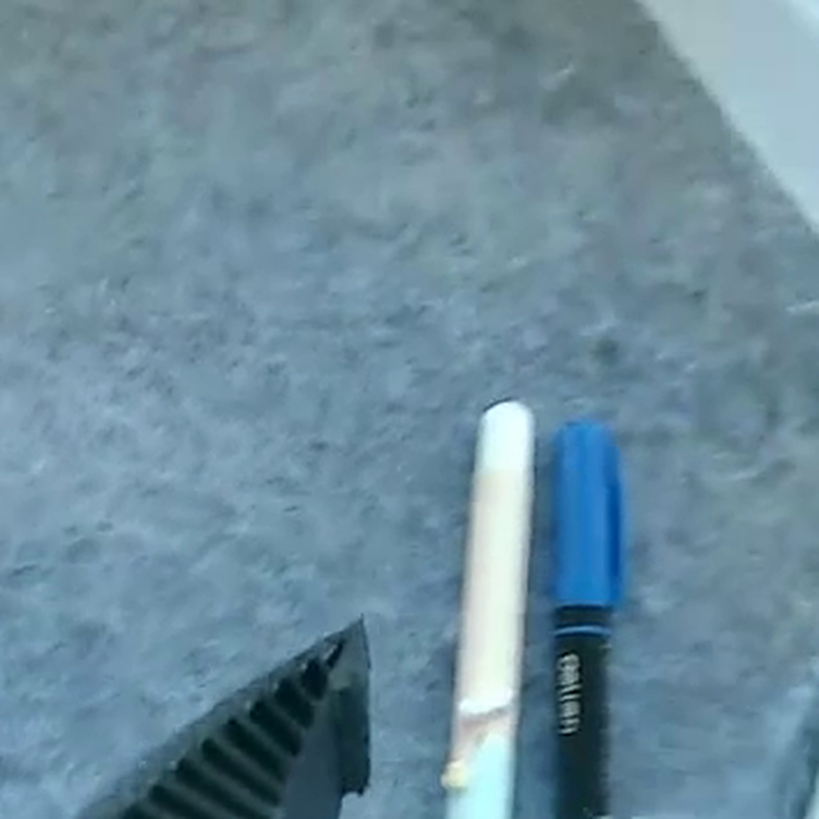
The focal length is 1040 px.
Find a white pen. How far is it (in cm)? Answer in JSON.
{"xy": [493, 616], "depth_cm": 21.2}
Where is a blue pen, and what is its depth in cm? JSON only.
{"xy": [591, 491], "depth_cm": 22.1}
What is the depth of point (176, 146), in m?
0.263
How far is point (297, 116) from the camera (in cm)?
26.7
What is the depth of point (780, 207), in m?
0.263
